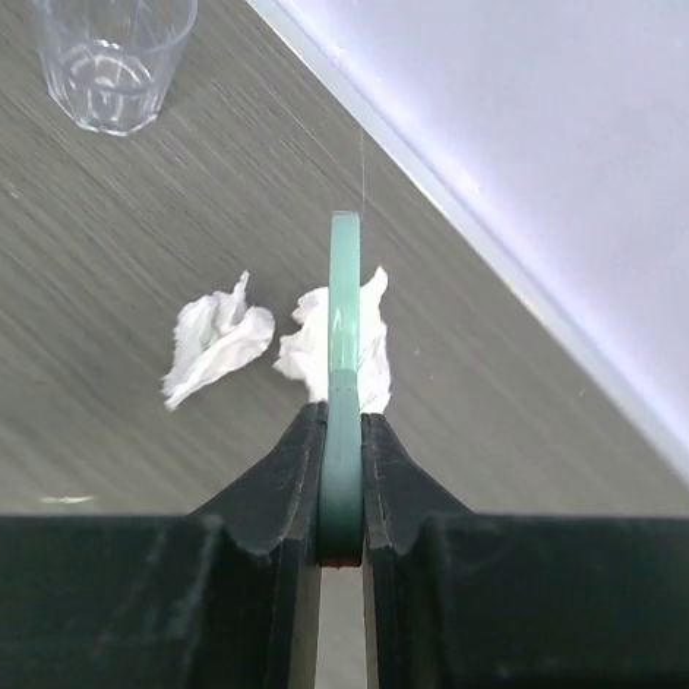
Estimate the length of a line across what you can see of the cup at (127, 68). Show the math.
Actual size ≈ 7.7 cm
Opposite edges: (43, 68), (174, 68)
Size in the image = 174 - 43 = 131 px
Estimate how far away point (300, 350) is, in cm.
35.8
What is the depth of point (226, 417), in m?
0.35
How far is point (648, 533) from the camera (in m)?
0.03
